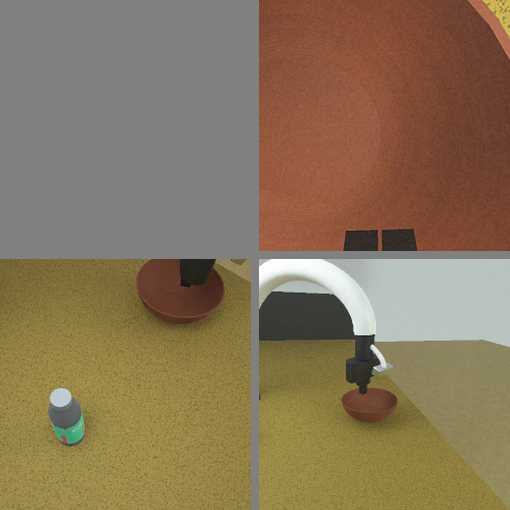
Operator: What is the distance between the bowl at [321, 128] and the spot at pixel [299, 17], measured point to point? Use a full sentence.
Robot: Between the bowl at [321, 128] and the spot at pixel [299, 17], the distance is 54 mm.
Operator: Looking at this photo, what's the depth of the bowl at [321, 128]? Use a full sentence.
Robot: The bowl at [321, 128] has a depth from the camera of 192 mm.
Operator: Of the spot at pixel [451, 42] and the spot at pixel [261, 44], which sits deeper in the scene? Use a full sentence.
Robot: Of the pair the spot at pixel [451, 42] and the spot at pixel [261, 44], the one farther out is the spot at pixel [261, 44].
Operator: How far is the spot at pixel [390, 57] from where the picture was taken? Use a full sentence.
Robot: The camera sees the spot at pixel [390, 57] at a depth of 172 mm.
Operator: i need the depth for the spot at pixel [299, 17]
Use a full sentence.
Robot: Along the camera's viewing axis, the spot at pixel [299, 17] is 167 mm out.
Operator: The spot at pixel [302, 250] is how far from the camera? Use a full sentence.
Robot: Seen from the camera, the spot at pixel [302, 250] lies at a depth of 204 mm.
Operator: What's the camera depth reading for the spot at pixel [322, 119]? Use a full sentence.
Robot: The camera depth at the spot at pixel [322, 119] is 190 mm.
